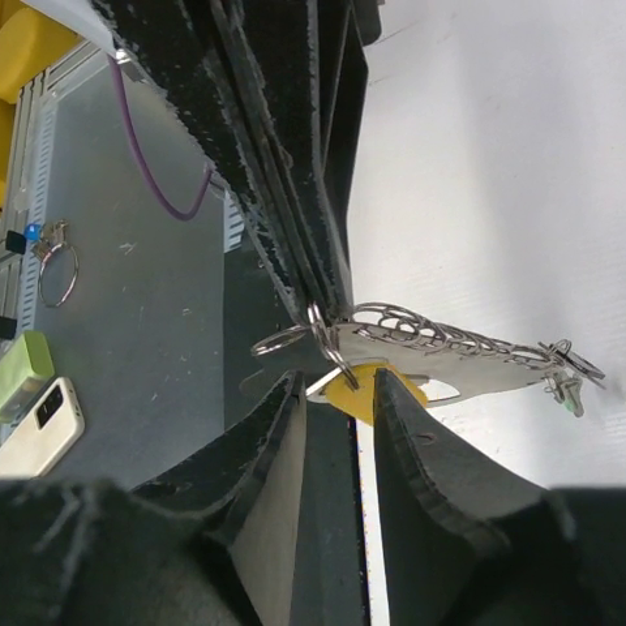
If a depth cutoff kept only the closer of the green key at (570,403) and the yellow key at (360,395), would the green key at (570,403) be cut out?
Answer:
yes
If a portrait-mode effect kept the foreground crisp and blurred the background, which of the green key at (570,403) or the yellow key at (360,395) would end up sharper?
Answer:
the yellow key
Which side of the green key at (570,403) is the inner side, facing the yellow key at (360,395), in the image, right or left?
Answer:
left
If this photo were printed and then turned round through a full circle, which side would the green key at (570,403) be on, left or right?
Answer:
right
